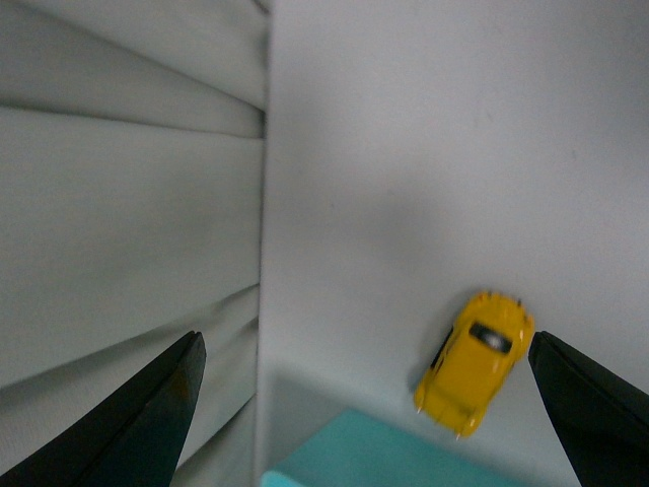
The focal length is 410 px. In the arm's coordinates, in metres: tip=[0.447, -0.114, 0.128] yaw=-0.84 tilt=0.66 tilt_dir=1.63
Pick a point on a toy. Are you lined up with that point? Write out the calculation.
Toy: at (490, 337)
Going straight down, the gripper lands at: (489, 250)
Gap right in the image: about 0.010 m
Gap up in the image: about -0.048 m
Image right, in the arm's axes = (cos(yaw), sin(yaw)) = (cos(-0.84), sin(-0.84)) = (0.667, -0.745)
Image up, in the arm's axes = (-sin(yaw), cos(yaw)) = (0.745, 0.667)
Move = gap right * image right + gap up * image up = 0.010 * (0.667, -0.745) + (-0.048) * (0.745, 0.667) = (-0.029, -0.039) m
New position = tip + move = (0.447, -0.114) + (-0.029, -0.039) = (0.418, -0.153) m
Distance to move = sqrt((-0.029)^2 + (-0.039)^2) = 0.049 m
Lined up (within 0.02 m)? 0.049 >= 0.02, so no
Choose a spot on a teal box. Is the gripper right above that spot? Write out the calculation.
Teal box: at (357, 450)
Going straight down, the gripper lands at: (489, 250)
Gap right in the image: about -0.073 m
Gap up in the image: about -0.148 m
Image right, in the arm's axes = (cos(yaw), sin(yaw)) = (cos(-0.84), sin(-0.84)) = (0.667, -0.745)
Image up, in the arm's axes = (-sin(yaw), cos(yaw)) = (0.745, 0.667)
Move = gap right * image right + gap up * image up = -0.073 * (0.667, -0.745) + (-0.148) * (0.745, 0.667) = (-0.159, -0.044) m
New position = tip + move = (0.447, -0.114) + (-0.159, -0.044) = (0.288, -0.158) m
Distance to move = sqrt((-0.159)^2 + (-0.044)^2) = 0.165 m
Lined up (within 0.02 m)? 0.165 >= 0.02, so no
